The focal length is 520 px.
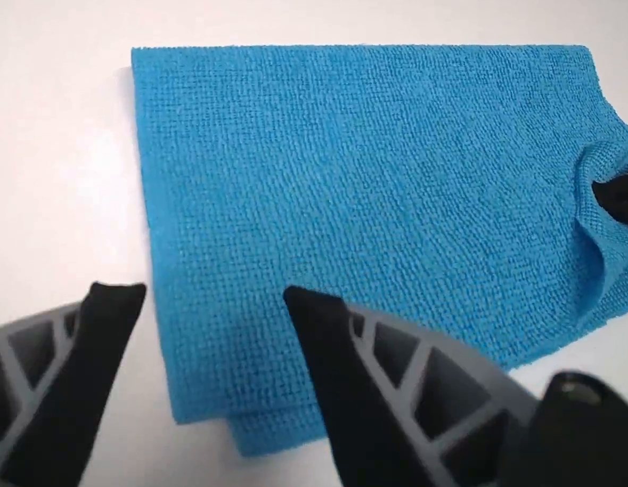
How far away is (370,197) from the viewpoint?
0.185 meters

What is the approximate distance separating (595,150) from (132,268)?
0.200m

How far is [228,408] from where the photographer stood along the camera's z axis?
133 millimetres

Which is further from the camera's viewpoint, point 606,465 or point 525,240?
point 525,240

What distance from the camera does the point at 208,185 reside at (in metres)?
0.167

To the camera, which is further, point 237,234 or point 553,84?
point 553,84

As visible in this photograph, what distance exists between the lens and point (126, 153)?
164 mm

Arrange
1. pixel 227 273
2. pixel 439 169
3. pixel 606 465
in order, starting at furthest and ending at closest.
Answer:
pixel 439 169
pixel 227 273
pixel 606 465

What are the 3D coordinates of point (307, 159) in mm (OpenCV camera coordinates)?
(-1, -29, 186)

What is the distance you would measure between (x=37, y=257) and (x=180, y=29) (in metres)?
0.122

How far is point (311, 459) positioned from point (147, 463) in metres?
0.040

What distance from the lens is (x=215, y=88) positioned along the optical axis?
0.190 m

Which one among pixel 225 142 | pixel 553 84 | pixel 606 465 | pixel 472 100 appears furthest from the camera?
pixel 553 84

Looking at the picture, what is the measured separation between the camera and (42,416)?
6.7 cm

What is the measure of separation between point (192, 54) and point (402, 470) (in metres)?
0.169

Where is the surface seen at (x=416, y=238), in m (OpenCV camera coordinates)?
(0.035, -0.001, 0.181)

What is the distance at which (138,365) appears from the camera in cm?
13.1

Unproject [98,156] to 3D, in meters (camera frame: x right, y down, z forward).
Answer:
(-0.069, -0.027, 0.160)

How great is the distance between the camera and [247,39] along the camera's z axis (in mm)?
215

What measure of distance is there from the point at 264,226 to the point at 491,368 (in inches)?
3.48

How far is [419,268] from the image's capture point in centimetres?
17.5

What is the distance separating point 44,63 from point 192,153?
2.77 inches
